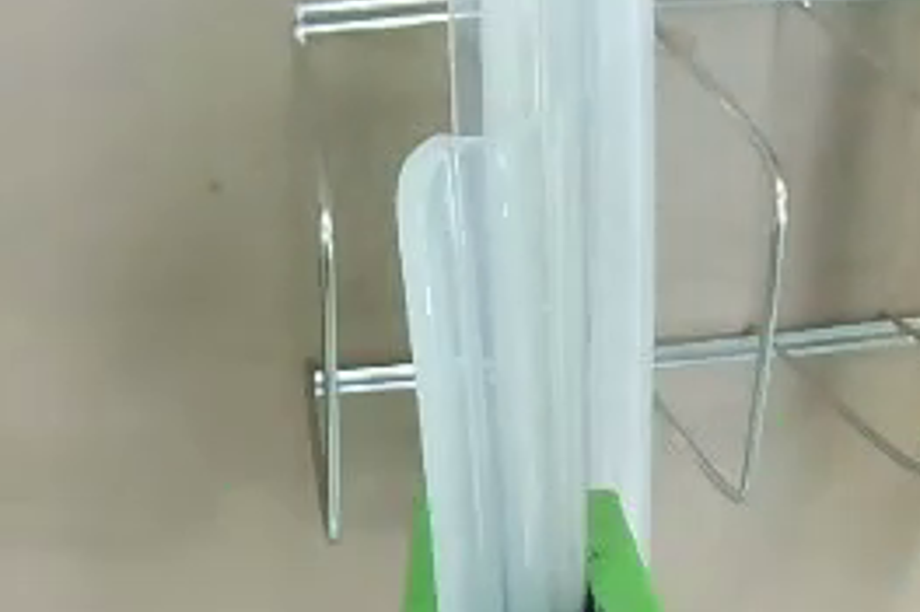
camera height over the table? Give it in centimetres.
It's 27.2 cm up.

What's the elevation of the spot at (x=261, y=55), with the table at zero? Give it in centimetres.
Its height is 0.0 cm.

